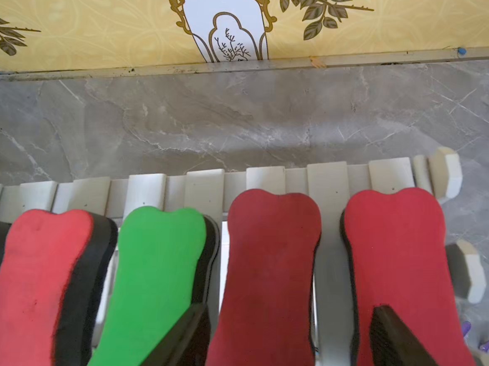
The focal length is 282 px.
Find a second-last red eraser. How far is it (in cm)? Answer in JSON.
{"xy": [265, 298], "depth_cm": 10.8}
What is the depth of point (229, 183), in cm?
14.7
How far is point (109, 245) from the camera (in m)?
0.130
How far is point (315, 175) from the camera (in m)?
0.142
